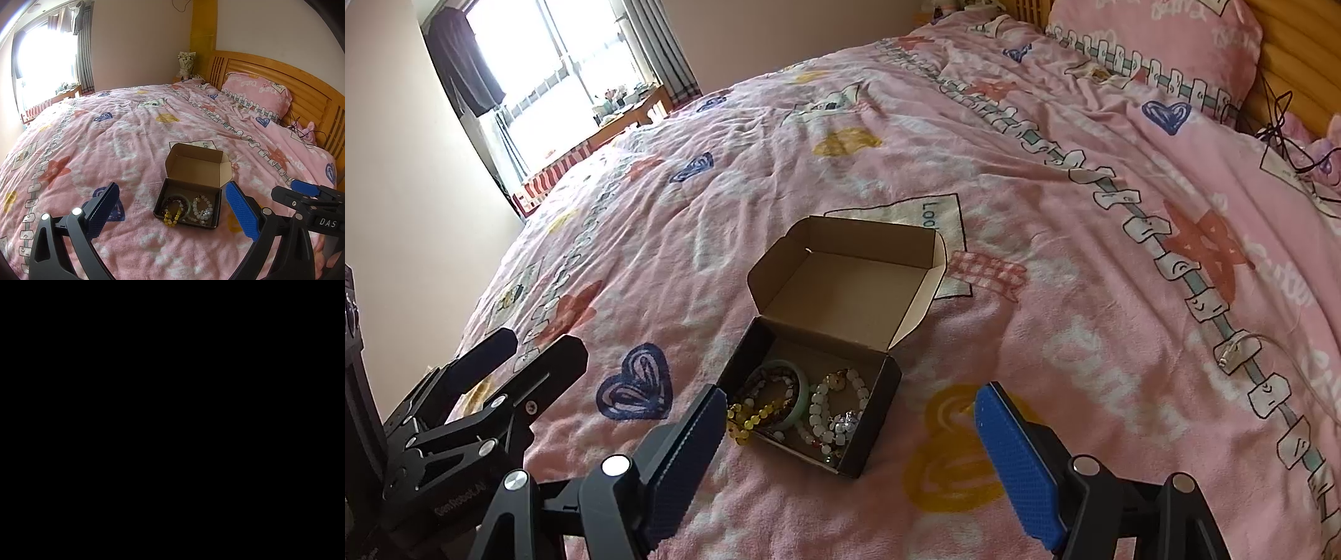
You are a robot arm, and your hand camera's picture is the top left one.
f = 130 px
Depth order question: does the pink pillow near 256,94 come after the point at 109,197 going away from the camera? Answer yes or no.
Yes
Compute the depth of the small cardboard box near 214,211 in camera coordinates. Use centimetres. Number only.
29.4
In this image, which is closer: the point at 231,98 or the pink patterned blanket near 121,137?
pink patterned blanket near 121,137
What's the camera depth reading for the point at 258,173? Use centimetres. Number only.
40.5
Is it the case that the point at 75,164 lies farther from the camera than the point at 231,123? Answer yes or no.
No
Between the small cardboard box near 214,211 and the point at 109,197, how far is it? Use centimetres. Number only.
28.3
Tell me how far it is between the point at 176,109 and the pink pillow near 256,94. Use centimetres. Number only.
66.7
Range to the point at 176,109? Use centimetres. Number only.
82.3
